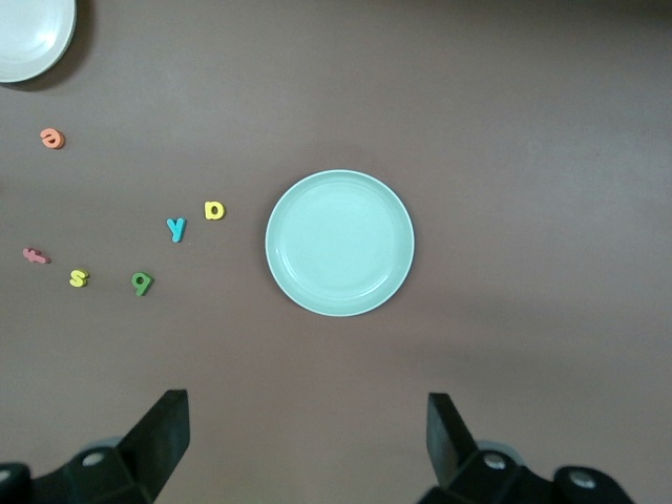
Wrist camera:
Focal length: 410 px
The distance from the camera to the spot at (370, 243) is 56.1 cm.
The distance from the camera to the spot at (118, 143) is 55.2 cm.
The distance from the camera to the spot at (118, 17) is 52.4 cm.
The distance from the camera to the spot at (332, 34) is 52.3 cm.
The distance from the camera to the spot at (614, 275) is 56.8 cm.
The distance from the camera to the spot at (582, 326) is 58.1 cm.
